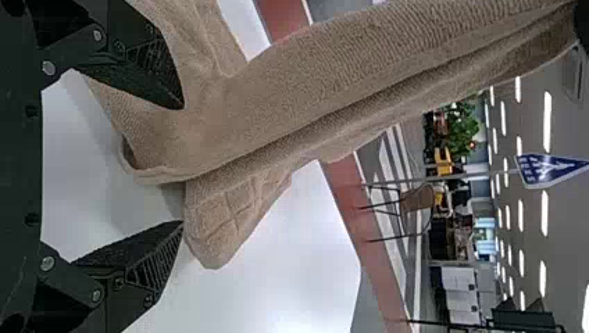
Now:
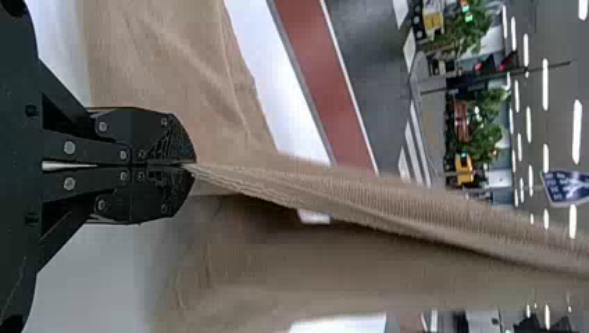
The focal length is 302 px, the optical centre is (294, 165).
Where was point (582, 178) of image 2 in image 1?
[553, 161]
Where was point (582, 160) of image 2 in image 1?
[553, 148]
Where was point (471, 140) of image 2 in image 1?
[449, 134]
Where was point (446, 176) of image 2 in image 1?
[426, 168]
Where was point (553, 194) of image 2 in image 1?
[527, 177]
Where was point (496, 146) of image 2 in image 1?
[473, 139]
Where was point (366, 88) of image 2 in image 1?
hidden
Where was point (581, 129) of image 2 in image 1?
[551, 120]
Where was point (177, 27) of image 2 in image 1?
out of view
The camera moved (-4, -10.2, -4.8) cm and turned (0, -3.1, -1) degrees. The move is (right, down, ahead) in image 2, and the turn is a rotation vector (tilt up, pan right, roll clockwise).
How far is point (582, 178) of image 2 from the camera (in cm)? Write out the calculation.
Same point in image 1: (553, 161)
Lens distortion: small
Without the rotation = (553, 161) rotated by (0, 3.1, 1) degrees = (583, 166)
Parallax in y = 166 - 178 = -12 px
Pixels from centre = 166 - 165 = 1 px
Depth = (focal length * move down - pixels from centre * move ahead) / parallax = (302 * (-10.2) - 1 * (-4.8)) / (-12) = (-3080.4 - (-4.8)) / (-12) = -3075.6 / (-12) = 256.3 cm
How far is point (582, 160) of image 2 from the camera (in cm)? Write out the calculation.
Same point in image 1: (553, 148)
Lens distortion: small
Without the rotation = (553, 148) rotated by (0, 3.1, 1) degrees = (583, 152)
Parallax in y = 152 - 160 = -8 px, too small to triangulate
Estimated depth ≈ 514.9 cm
